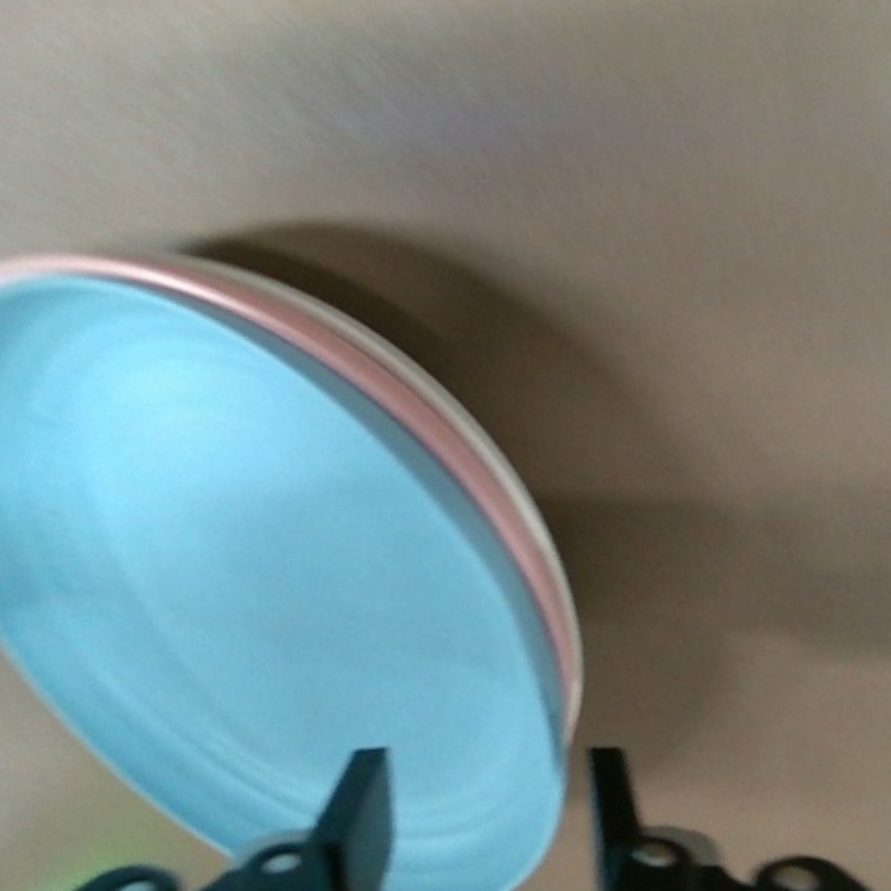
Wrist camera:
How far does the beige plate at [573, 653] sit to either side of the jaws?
18 mm to the right

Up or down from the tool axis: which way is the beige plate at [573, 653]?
up

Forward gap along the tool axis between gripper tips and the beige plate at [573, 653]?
roughly 11 mm

